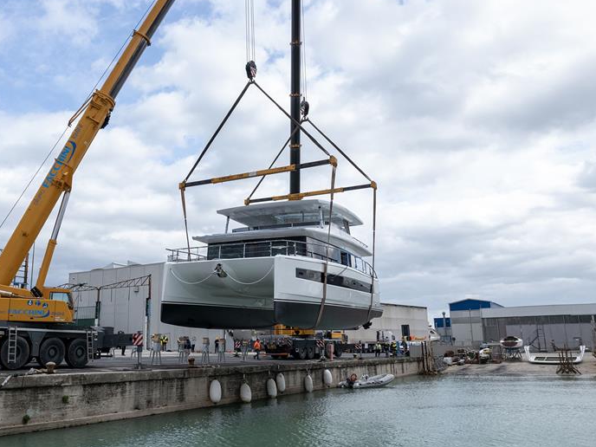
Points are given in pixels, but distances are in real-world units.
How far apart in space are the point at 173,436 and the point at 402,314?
3882 cm

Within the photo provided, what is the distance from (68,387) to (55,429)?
82 cm

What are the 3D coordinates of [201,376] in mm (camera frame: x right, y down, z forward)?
(-2690, 4255, 13899)

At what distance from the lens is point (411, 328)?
48887mm

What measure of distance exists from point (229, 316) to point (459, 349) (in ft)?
93.9

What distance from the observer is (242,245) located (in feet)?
52.1

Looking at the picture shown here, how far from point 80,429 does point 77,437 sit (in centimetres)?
52

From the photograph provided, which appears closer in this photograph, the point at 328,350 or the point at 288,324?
the point at 288,324

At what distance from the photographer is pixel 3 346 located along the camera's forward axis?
1148cm

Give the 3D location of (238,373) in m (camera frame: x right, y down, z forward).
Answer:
(-1.83, 4.62, 15.37)

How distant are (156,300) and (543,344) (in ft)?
112

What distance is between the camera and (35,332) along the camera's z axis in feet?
39.9

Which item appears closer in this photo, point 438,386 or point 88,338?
point 88,338

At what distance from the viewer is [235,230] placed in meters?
17.6

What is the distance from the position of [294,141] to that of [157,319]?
21557 mm

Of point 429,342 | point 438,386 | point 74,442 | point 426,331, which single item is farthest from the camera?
point 426,331

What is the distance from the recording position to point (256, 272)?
1456 centimetres

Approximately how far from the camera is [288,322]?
46.3ft

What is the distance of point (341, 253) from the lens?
17.4 m

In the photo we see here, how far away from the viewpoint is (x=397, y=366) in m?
29.5

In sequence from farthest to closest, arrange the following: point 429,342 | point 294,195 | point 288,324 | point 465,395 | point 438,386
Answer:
point 429,342 → point 438,386 → point 465,395 → point 294,195 → point 288,324

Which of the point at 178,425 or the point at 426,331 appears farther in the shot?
the point at 426,331

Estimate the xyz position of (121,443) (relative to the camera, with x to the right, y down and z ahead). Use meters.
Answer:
(-3.48, 4.33, 9.81)
